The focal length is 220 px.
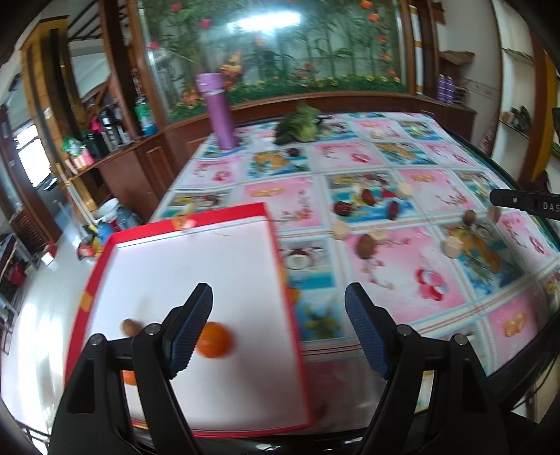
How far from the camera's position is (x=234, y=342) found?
6.77 inches

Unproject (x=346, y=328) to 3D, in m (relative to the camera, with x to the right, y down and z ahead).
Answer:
(0.063, 0.089, 0.176)

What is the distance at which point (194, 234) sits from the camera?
0.969 ft

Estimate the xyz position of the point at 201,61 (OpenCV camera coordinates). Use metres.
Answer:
(-0.489, -1.083, 0.998)

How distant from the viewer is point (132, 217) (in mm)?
1368

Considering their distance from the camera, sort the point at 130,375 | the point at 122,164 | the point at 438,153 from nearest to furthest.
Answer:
the point at 130,375 < the point at 438,153 < the point at 122,164

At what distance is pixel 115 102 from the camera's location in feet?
3.654

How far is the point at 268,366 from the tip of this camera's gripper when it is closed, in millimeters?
82

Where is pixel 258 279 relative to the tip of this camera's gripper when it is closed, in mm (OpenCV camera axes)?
(-21, 17, 96)

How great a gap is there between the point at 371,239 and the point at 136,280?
29.8 cm

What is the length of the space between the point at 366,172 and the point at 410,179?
85mm

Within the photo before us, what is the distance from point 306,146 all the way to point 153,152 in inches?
49.45

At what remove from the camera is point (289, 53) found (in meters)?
1.025

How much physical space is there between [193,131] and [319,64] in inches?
37.47

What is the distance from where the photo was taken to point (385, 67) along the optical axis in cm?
104.2

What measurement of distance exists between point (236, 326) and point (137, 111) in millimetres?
1567

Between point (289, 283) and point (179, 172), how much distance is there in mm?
1534

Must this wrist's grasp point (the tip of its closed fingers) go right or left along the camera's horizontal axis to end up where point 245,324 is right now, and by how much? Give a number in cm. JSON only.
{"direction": "left", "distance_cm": 3.0}

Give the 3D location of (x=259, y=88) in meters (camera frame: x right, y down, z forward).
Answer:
(-0.122, -0.928, 1.183)

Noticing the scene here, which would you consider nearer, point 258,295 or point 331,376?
point 331,376

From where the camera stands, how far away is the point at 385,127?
20.49 inches

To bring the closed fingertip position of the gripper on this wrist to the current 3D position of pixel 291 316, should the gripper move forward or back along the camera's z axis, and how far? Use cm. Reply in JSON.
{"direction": "forward", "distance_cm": 3.3}

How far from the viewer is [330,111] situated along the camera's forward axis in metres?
1.204

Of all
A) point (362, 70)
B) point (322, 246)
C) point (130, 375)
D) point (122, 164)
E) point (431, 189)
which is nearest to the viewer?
point (130, 375)

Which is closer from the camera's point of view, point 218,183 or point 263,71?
point 218,183

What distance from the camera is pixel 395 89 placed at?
1113mm

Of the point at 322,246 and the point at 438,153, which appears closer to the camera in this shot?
the point at 322,246
